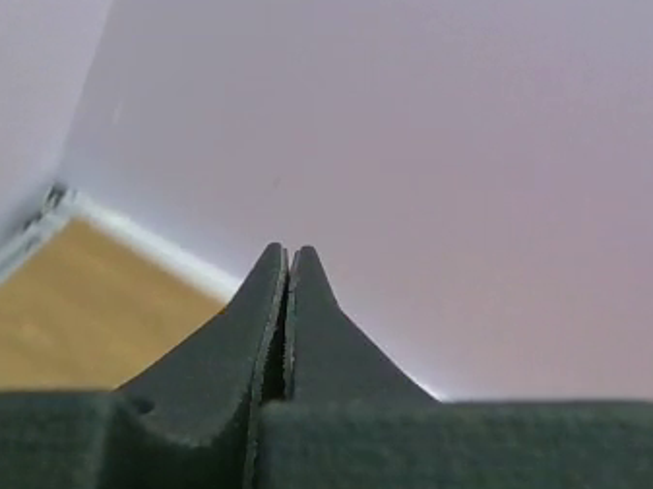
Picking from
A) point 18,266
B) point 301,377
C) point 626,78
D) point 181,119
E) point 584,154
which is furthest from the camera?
point 181,119

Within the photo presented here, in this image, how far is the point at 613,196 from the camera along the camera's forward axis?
660 millimetres

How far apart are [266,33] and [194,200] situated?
20.0 centimetres

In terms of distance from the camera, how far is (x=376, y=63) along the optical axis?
655 mm

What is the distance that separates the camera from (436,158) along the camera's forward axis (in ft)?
2.250

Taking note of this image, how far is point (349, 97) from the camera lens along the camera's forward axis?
67.8 centimetres

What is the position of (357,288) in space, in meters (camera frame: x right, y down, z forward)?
(0.031, 0.043, 0.780)

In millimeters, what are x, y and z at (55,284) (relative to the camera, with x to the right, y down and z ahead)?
(-247, 35, 695)

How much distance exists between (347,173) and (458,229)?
0.117 metres

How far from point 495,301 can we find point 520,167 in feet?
0.476

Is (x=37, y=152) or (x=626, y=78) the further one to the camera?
(x=37, y=152)

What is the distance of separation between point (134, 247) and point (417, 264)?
28.8 cm

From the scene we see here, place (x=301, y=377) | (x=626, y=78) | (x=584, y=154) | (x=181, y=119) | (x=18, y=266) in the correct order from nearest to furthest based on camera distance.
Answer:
1. (x=301, y=377)
2. (x=626, y=78)
3. (x=584, y=154)
4. (x=18, y=266)
5. (x=181, y=119)

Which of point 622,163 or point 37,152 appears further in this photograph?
point 37,152

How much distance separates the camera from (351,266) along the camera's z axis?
2.526 ft

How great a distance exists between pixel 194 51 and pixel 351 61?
0.151 m

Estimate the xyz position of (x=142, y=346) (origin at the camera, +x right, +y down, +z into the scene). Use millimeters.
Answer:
(-165, 90, 690)

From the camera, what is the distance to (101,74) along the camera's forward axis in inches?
28.94

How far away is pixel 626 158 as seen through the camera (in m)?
0.639

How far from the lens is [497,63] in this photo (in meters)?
0.627

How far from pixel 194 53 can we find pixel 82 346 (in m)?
0.281

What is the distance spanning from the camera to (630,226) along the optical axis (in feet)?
2.197

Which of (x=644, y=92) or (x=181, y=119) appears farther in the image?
(x=181, y=119)
